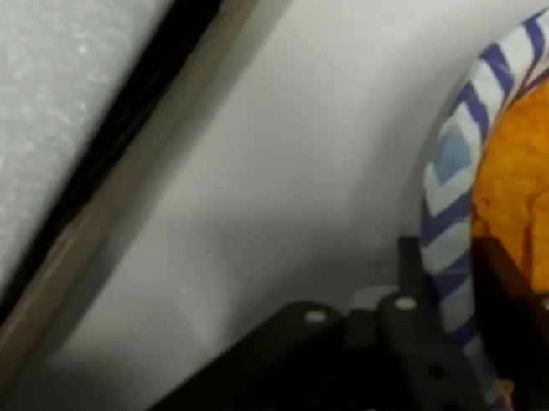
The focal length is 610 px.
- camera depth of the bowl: 13 cm
